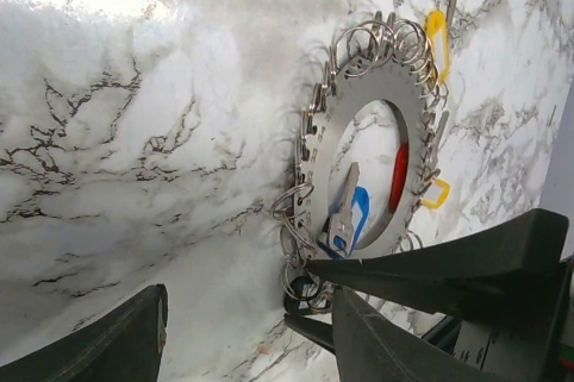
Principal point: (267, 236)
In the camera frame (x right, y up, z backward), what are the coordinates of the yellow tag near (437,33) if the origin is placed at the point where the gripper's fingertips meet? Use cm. (11.3, 14.5, -14.0)
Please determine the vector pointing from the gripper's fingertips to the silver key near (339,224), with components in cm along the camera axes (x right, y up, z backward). (4.5, 2.5, -10.2)
